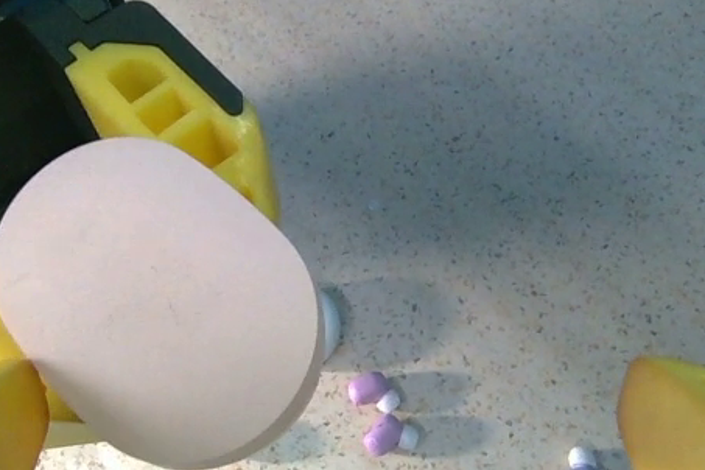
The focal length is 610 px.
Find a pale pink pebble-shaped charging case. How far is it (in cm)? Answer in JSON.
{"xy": [156, 299], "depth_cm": 9.2}
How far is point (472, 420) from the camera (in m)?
0.314
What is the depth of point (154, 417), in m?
0.086
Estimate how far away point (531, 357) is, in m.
0.325
